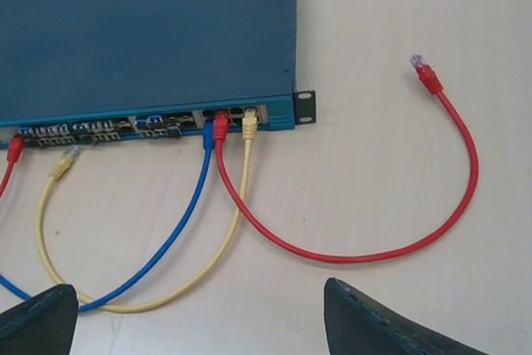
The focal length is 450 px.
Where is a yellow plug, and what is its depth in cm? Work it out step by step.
Pixel: (71, 154)
Opposite edges: (53, 179), (76, 146)
Apparent size = sqrt((76 - 53)^2 + (179 - 146)^2) = 40 px
Physical size: about 4.4 cm
Distance from the camera = focal length * physical size / apparent size = 450 * 4.4 / 40 = 49.5 cm
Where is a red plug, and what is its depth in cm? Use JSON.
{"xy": [426, 77], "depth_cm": 42.1}
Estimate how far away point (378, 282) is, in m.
0.36
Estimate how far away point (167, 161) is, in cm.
46.0
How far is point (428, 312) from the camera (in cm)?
33.7
